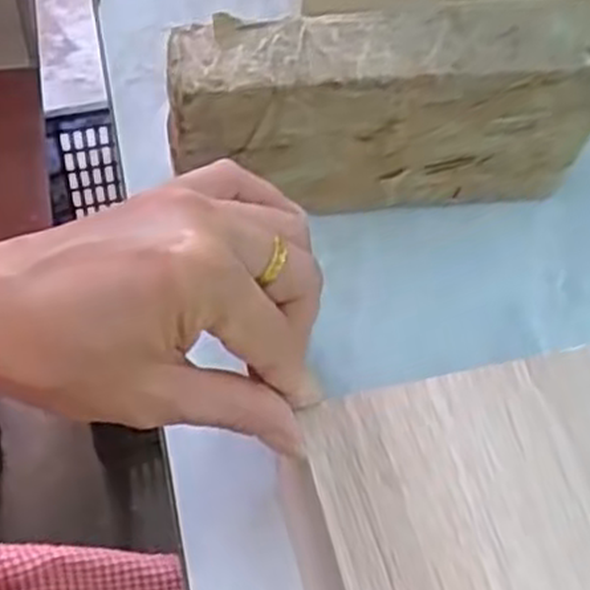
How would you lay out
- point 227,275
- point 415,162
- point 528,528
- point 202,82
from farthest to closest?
1. point 415,162
2. point 202,82
3. point 528,528
4. point 227,275

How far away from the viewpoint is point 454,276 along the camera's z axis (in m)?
0.458

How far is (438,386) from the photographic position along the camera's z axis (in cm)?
32.6

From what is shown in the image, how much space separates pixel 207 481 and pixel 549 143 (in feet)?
0.778

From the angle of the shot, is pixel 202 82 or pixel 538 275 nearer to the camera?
pixel 202 82

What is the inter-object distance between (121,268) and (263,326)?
0.049 metres

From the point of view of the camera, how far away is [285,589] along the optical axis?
374 mm

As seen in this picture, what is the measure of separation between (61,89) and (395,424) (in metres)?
1.309

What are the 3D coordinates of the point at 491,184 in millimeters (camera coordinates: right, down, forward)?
(103, -58, 470)

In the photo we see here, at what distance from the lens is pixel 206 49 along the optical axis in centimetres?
38.7

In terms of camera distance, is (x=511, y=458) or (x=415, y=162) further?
(x=415, y=162)

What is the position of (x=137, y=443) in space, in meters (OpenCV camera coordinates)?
(-0.198, 0.186, 1.084)

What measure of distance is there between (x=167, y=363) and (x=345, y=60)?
18.4cm

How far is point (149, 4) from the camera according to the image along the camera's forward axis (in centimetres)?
55.5

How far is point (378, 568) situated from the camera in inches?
11.42

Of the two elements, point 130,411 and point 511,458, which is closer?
point 130,411

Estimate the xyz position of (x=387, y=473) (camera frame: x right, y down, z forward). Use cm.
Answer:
(3.2, 6.2, 30.5)

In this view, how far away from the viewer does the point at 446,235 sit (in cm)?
47.1

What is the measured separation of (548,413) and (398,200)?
0.185 metres

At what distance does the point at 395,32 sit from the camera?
1.321ft

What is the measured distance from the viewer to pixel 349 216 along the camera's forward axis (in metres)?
0.476

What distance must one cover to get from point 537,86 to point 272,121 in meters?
0.122

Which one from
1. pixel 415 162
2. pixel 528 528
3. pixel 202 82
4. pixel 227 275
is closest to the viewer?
pixel 227 275
